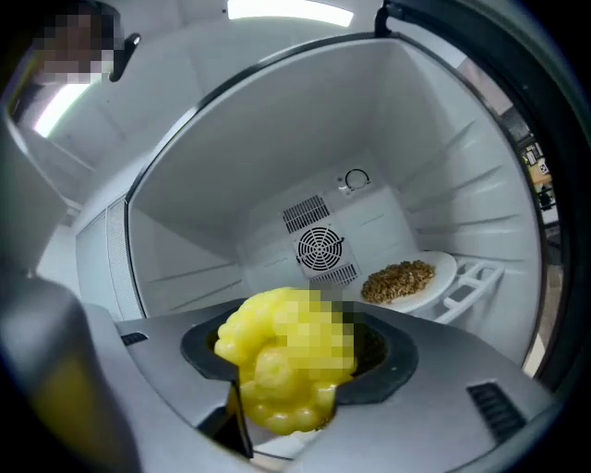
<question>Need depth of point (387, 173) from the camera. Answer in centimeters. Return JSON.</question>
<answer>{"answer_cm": 19.9}</answer>
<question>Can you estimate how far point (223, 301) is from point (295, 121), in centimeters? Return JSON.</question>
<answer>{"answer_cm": 28.2}</answer>
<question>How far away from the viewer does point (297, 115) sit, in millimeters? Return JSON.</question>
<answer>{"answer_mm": 122}</answer>
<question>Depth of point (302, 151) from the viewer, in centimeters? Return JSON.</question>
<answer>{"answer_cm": 18.3}</answer>
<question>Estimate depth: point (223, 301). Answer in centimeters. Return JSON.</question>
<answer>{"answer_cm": 20.9}</answer>
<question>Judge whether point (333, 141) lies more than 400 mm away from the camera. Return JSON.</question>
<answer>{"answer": false}</answer>
